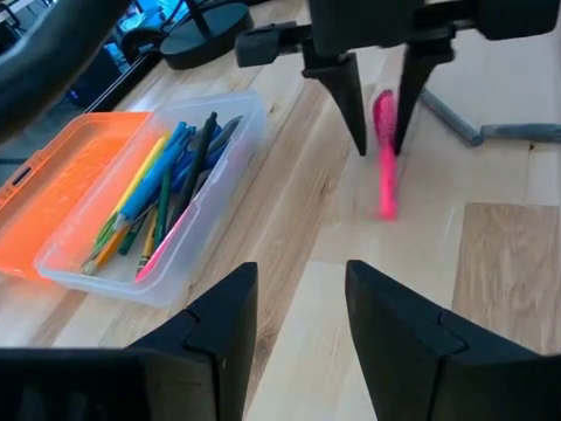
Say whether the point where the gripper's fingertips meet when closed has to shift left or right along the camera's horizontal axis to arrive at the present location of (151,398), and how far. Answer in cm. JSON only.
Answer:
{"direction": "left", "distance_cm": 1.9}

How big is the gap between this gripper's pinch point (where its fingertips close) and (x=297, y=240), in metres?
0.154

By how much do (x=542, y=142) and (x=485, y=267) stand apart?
104mm

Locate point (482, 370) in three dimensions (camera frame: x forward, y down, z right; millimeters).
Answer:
(49, 21, 26)

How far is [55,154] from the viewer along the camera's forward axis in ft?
1.443

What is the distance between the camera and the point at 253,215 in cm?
29.5

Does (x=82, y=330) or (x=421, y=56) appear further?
(x=82, y=330)

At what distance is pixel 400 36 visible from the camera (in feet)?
0.625

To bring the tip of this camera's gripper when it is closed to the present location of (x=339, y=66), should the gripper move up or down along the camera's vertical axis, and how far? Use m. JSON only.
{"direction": "up", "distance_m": 0.113}

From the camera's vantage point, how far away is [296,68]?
43.7 cm

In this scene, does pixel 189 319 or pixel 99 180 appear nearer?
pixel 189 319

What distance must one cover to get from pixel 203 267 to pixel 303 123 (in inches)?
6.56

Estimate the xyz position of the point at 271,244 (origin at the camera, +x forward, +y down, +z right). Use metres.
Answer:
(0.269, 0.025, -0.006)

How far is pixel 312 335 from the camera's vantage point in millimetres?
212

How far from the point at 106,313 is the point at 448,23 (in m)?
0.299

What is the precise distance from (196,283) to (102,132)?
11.77 inches

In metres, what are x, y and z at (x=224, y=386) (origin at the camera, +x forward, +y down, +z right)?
(0.065, 0.031, -0.010)

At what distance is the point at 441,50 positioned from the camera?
22.6cm

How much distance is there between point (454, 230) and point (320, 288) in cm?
8.6

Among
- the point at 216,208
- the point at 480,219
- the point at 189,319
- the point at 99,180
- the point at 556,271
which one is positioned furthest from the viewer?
the point at 99,180

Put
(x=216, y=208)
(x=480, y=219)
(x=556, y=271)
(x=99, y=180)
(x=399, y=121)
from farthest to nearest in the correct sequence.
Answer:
(x=99, y=180) > (x=216, y=208) > (x=399, y=121) > (x=480, y=219) > (x=556, y=271)

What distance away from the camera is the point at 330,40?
7.70 inches

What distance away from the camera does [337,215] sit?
26.5 cm

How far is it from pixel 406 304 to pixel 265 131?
1.015 feet

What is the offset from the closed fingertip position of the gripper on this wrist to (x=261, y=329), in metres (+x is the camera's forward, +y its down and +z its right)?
(0.116, 0.051, -0.018)

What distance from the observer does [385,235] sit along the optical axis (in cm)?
24.0

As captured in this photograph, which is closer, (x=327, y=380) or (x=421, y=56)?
(x=327, y=380)
